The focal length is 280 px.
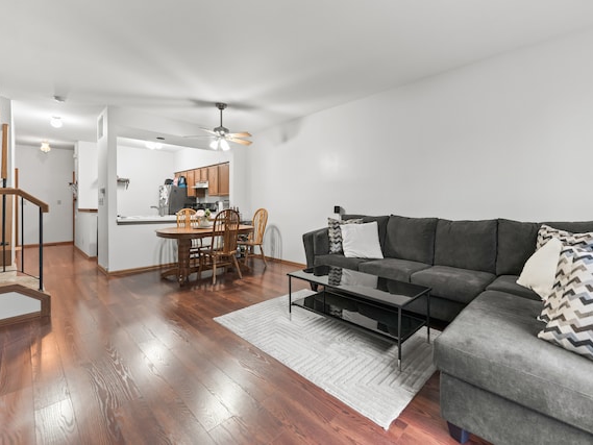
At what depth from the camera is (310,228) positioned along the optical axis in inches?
183

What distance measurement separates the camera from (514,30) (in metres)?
2.38

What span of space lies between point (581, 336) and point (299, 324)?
178cm

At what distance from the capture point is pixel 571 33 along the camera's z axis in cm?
242

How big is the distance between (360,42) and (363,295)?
2.21 m

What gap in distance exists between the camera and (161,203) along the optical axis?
6.84m

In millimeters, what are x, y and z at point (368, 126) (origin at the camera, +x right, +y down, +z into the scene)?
(981, -1304, 3847)

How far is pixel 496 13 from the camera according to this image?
2.16 meters

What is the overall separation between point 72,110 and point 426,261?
548 cm

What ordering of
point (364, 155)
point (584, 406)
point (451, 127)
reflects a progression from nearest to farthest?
point (584, 406)
point (451, 127)
point (364, 155)

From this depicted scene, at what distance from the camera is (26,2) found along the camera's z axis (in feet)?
6.84

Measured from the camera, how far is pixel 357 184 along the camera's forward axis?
3998 millimetres

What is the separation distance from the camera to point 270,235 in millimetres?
5433

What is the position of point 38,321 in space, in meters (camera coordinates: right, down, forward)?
(-2.30, 0.88, 2.54)

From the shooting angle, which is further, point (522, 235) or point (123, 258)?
point (123, 258)

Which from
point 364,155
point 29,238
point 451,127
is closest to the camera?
point 451,127

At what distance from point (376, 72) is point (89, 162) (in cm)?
644

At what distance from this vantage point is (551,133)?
2540mm

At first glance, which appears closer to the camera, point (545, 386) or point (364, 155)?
point (545, 386)

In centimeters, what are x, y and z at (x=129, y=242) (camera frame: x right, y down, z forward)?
(-257, 30, 439)

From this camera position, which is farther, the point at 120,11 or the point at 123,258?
the point at 123,258

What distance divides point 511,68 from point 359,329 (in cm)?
287

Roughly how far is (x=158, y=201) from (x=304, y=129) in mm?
4798
